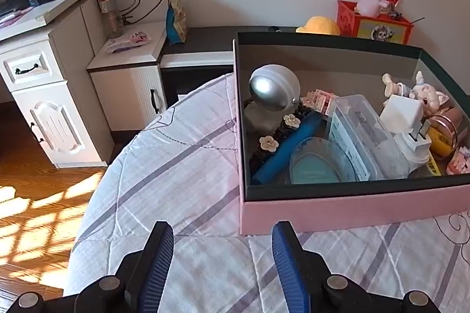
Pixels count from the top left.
pixel of the silver ball ... (272,88)
pixel of the white block ... (402,115)
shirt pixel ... no shirt in view
